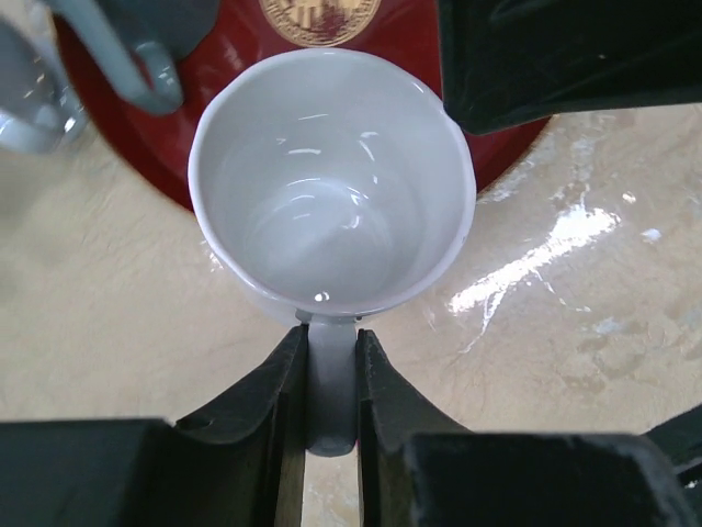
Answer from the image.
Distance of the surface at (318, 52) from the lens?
0.138m
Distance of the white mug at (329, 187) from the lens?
0.175m
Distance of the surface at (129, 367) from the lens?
0.288m
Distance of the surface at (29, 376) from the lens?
0.296m
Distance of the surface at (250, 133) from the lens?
0.147m
